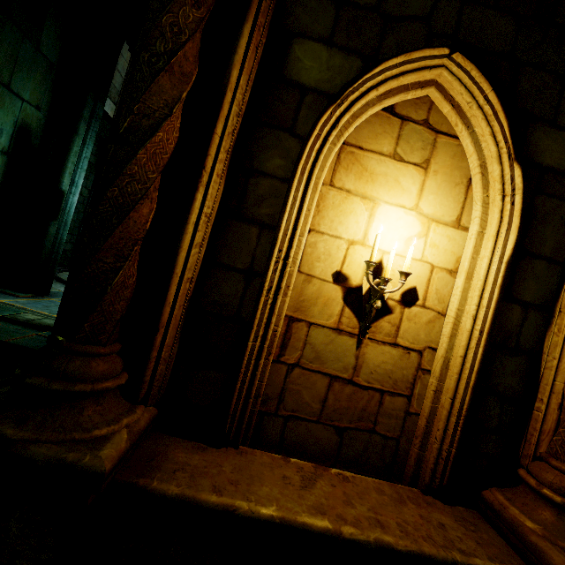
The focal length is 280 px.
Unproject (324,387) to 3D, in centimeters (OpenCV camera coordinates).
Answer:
(41, 102, 276)

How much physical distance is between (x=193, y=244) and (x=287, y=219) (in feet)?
2.74

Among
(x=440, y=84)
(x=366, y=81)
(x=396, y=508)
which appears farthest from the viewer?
(x=440, y=84)

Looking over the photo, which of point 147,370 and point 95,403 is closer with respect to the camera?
point 95,403

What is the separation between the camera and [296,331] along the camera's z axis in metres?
2.74

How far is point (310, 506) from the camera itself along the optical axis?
81.4 inches

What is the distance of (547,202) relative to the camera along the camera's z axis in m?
2.68

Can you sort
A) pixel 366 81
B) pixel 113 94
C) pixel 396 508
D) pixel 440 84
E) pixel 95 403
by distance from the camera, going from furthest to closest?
pixel 113 94 > pixel 440 84 > pixel 366 81 > pixel 396 508 > pixel 95 403

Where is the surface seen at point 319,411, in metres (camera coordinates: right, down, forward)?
(0.36, 1.27, 2.77)

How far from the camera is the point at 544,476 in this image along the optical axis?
2389mm

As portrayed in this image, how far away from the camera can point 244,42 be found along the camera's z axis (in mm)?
2377

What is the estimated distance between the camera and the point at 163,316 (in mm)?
2324

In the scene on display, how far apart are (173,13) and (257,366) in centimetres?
279

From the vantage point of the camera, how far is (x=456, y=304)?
2.75m

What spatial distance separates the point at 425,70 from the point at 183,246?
2.71m

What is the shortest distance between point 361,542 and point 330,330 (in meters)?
1.55

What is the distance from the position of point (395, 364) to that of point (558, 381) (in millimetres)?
1407

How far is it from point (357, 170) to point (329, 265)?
3.18 ft

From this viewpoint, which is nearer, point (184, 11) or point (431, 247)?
point (184, 11)

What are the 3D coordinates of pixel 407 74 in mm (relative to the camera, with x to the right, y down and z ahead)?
(1142, -1900, 2582)

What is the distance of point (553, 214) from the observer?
2682 millimetres

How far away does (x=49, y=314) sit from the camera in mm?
5215

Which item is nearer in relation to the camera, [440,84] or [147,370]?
[147,370]
